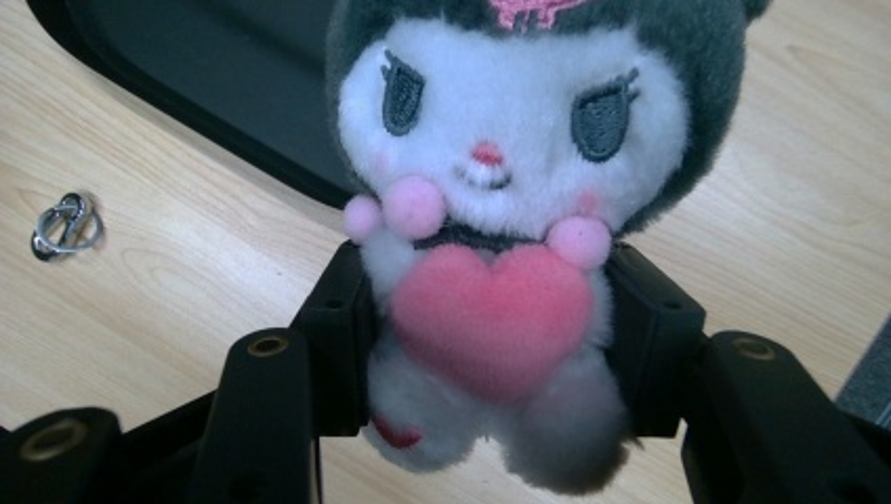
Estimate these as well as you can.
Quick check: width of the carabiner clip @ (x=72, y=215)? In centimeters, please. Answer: 2.8
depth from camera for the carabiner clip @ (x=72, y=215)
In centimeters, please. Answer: 27.2
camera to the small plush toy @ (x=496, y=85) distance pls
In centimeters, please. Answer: 6.7
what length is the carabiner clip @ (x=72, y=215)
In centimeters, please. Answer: 4.3
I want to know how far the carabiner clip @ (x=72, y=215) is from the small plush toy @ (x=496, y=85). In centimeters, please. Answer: 30.9
